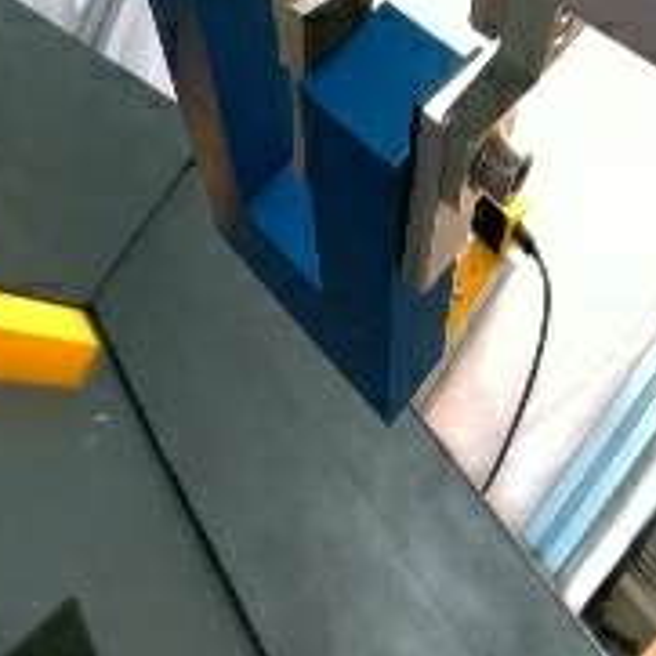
[INFO] pixel <299, 549> distance from viewpoint: 46.0 cm
[INFO] pixel <393, 592> distance from viewpoint: 44.4 cm
[INFO] pixel <30, 175> distance from viewpoint: 52.7 cm
[INFO] pixel <396, 367> distance from viewpoint: 17.0 cm
